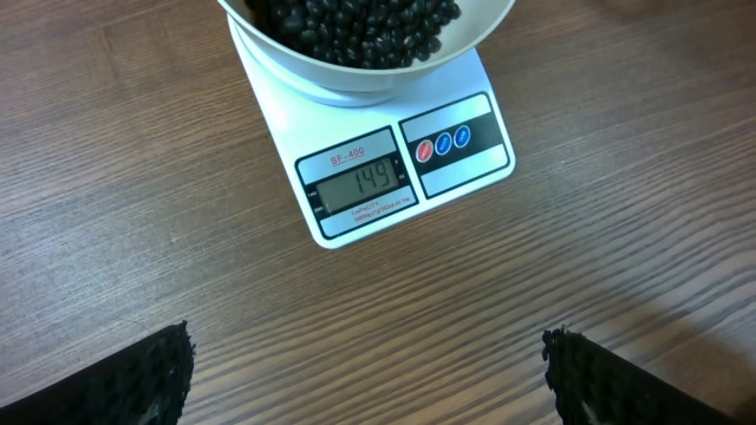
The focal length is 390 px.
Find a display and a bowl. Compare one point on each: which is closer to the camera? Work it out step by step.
Display: pixel (369, 181), depth ≈ 25.2 cm
Bowl: pixel (332, 74), depth ≈ 17.5 cm
Depths: 17.5 < 25.2
Closer to the camera: bowl
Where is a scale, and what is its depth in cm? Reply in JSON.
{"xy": [386, 152], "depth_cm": 25.3}
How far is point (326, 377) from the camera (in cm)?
25.7
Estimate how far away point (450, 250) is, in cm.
27.6
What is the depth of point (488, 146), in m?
0.266
